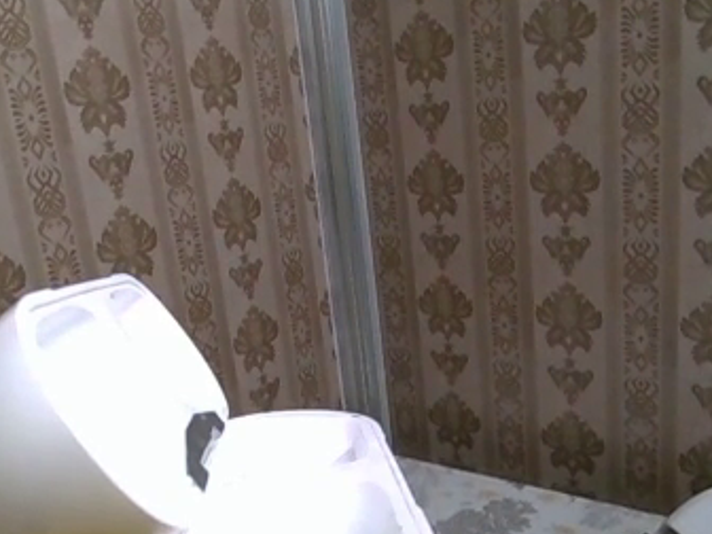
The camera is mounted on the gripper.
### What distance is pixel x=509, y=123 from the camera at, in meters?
Looks like 0.827 meters.

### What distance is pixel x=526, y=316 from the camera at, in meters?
Looks like 0.865 meters.

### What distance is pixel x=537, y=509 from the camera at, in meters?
Looks like 0.783 meters.

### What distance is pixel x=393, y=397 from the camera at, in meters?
Looks like 1.003 meters.

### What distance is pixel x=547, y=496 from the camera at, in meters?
Looks like 0.804 meters.

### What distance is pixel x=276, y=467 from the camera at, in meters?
Looks like 0.081 meters.

